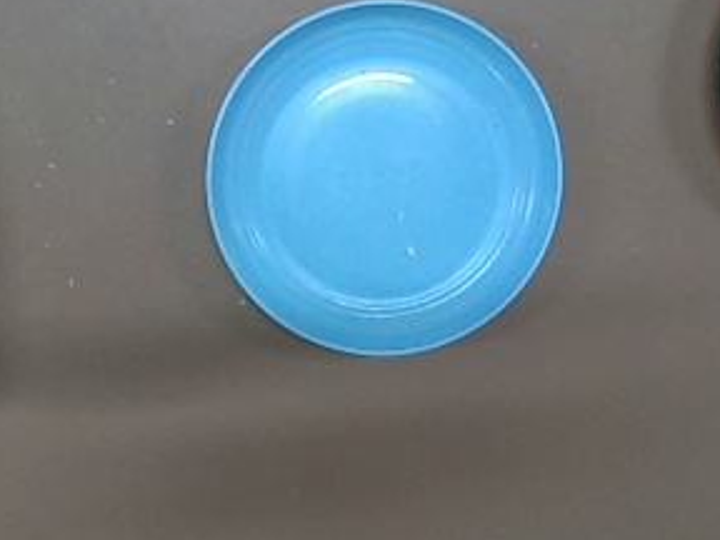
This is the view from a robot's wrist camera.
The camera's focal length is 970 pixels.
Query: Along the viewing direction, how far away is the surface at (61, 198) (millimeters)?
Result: 551 mm.
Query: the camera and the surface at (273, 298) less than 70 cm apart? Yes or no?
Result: Yes.
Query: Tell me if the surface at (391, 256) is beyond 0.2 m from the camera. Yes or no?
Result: Yes.
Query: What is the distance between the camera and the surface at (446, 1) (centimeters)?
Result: 55.0 cm.
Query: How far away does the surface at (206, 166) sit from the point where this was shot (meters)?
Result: 0.555 m.
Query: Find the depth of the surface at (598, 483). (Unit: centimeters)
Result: 60.8 cm.
